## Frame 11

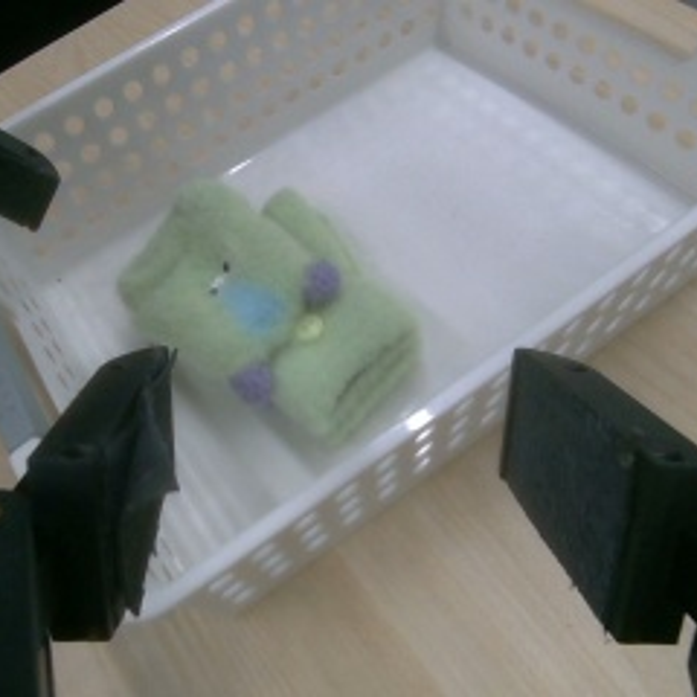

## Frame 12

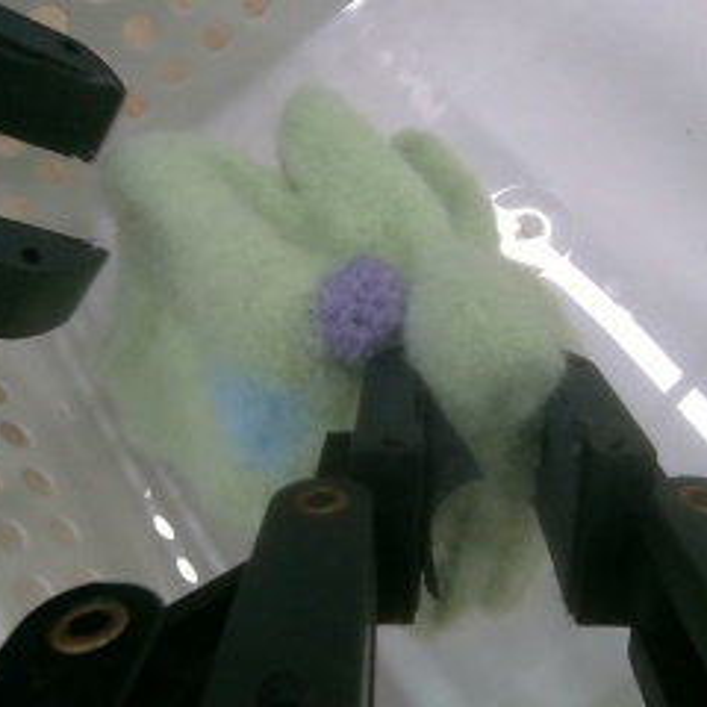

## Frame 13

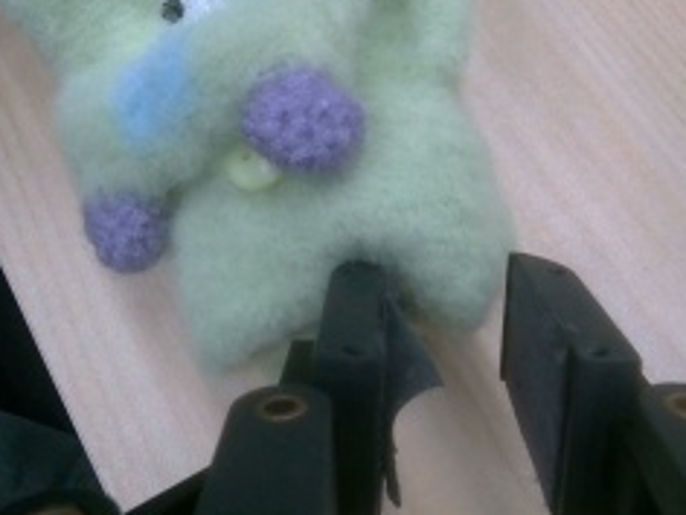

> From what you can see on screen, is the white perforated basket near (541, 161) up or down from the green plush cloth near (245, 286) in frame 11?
up
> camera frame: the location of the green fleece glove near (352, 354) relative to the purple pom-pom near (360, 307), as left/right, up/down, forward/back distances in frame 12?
0.001 meters to the left / 0.007 meters down / 0.000 meters forward
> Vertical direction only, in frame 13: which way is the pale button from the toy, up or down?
down
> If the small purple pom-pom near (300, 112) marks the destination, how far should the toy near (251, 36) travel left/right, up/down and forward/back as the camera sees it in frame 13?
0.009 meters to the right / 0.014 meters down / 0.002 meters back
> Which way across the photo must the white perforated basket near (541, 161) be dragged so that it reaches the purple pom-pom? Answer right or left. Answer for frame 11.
left
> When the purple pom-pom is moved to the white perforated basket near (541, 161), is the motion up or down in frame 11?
up
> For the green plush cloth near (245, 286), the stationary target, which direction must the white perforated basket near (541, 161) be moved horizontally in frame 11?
left
